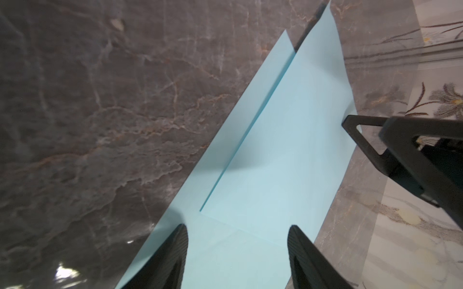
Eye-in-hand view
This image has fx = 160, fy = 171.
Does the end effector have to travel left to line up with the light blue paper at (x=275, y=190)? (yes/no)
No
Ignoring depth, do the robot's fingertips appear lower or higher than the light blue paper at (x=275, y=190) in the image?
Lower
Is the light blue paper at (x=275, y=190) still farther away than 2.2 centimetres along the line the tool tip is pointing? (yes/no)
Yes
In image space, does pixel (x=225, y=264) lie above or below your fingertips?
Below
